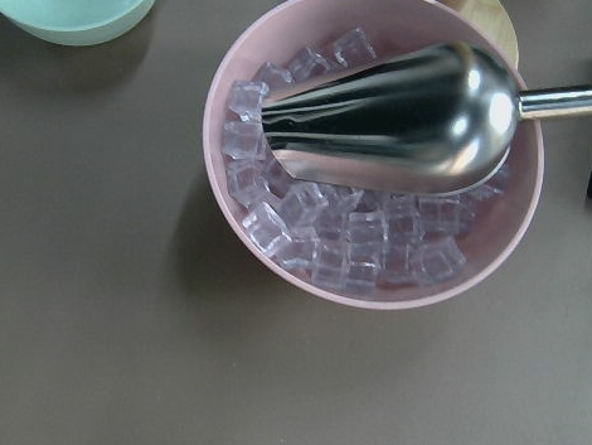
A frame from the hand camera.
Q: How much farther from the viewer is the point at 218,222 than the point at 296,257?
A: Estimated 2.1 inches.
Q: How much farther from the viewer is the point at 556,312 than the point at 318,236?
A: Estimated 2.4 inches.
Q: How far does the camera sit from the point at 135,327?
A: 15.3 inches from the camera.
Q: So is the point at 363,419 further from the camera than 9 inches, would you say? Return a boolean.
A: true
